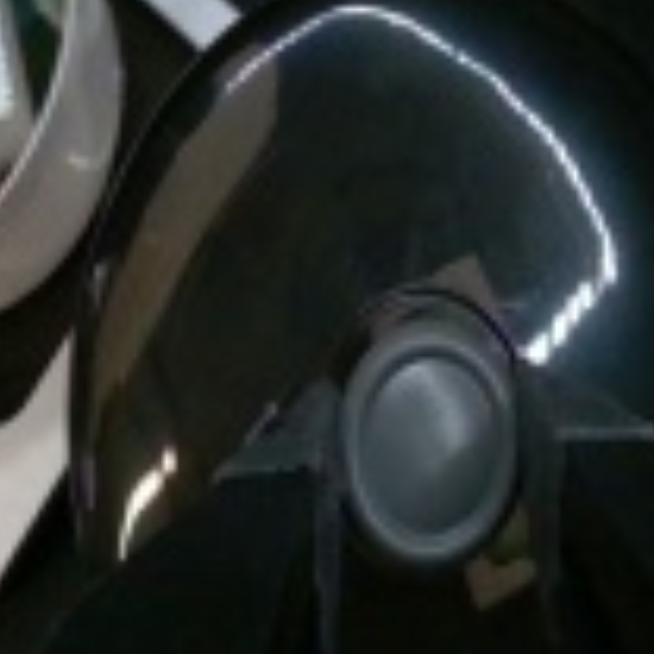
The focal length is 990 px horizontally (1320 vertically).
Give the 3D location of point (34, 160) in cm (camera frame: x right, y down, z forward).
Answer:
(-7.9, -3.4, 27.1)

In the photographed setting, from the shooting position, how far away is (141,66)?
339 mm

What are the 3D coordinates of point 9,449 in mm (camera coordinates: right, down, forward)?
(-96, 28, 307)

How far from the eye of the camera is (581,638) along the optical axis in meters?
0.117

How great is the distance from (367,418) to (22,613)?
222mm

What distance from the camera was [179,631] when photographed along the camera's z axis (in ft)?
0.277

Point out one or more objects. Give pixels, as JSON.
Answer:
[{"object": "dark round pot lid", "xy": [424, 235]}]

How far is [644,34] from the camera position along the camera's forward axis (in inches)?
12.73

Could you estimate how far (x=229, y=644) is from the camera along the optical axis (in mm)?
83

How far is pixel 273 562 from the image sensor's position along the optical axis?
9.4 cm

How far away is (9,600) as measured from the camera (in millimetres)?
319

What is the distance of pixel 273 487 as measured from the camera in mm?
109
